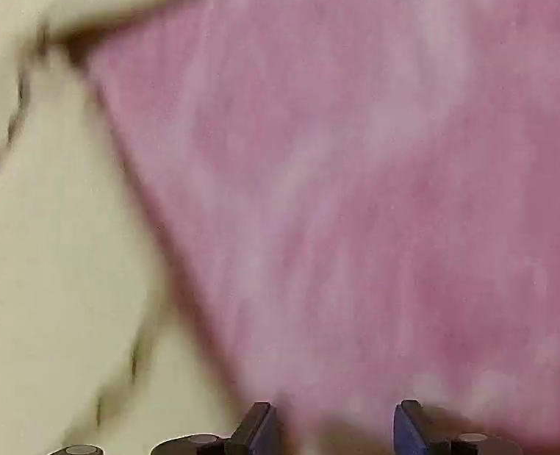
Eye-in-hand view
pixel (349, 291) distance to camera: 0.192 m
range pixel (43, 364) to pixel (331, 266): 0.180 m
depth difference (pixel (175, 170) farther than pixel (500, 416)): 0.101 m
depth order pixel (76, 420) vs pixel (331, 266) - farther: pixel (76, 420)
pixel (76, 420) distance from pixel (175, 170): 0.134 m
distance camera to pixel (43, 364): 0.275 m
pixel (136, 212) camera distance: 0.259 m
